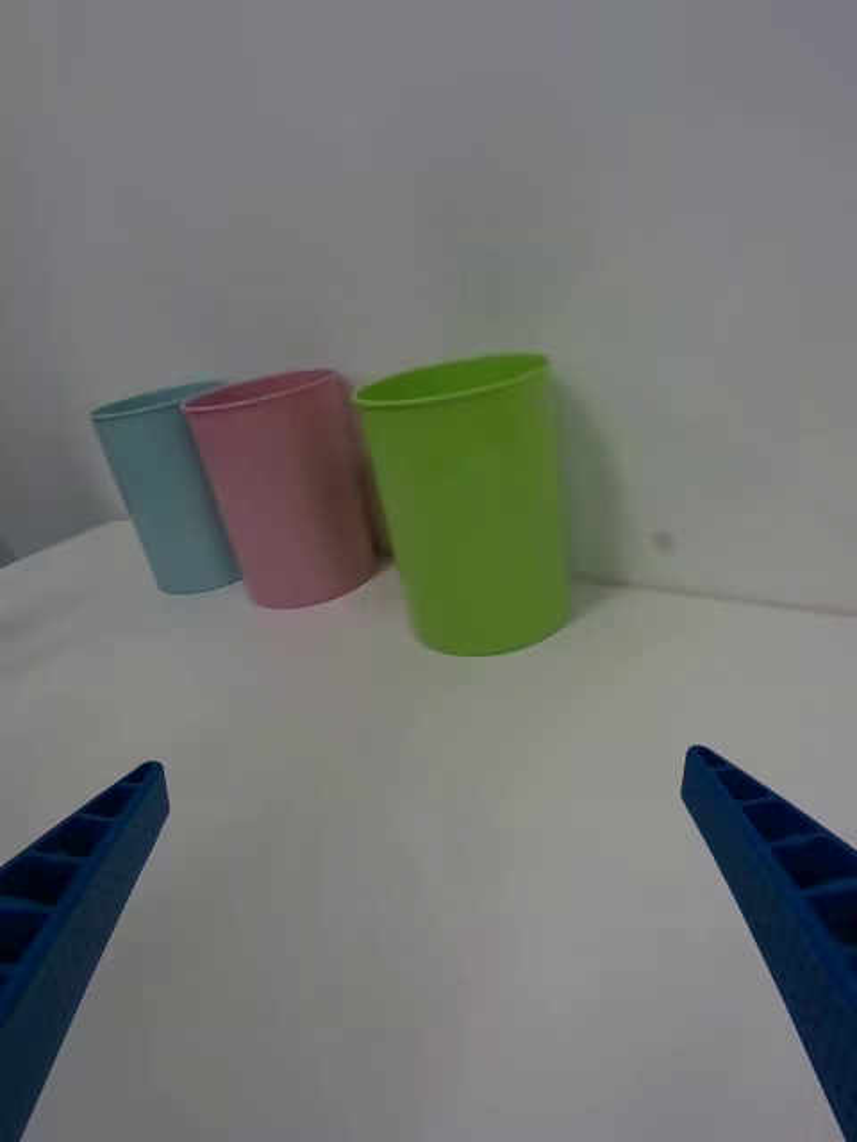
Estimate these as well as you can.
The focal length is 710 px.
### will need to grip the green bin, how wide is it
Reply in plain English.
Looks like 142 millimetres.

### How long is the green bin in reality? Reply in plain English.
Estimated 253 millimetres.

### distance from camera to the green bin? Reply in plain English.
514 millimetres, roughly.

